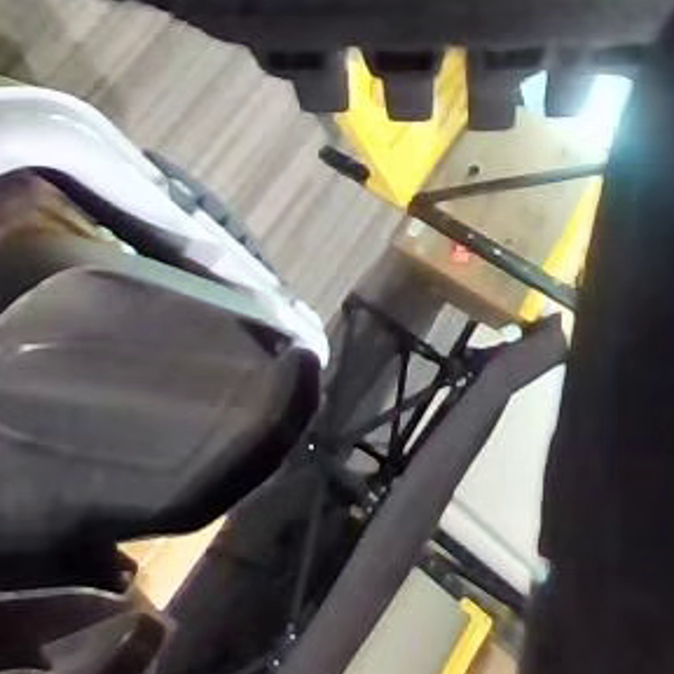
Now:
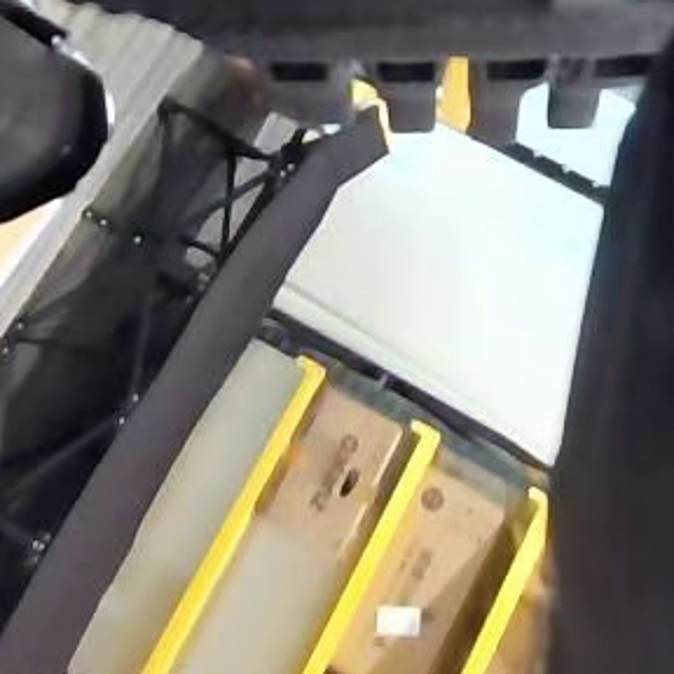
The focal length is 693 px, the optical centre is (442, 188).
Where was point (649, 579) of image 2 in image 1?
on the gripper
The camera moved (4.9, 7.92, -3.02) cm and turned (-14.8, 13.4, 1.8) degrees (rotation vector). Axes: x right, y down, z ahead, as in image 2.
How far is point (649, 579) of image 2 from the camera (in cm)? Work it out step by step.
In image 1: it moves with the camera, so can't triangulate
Depth: about 5.5 cm
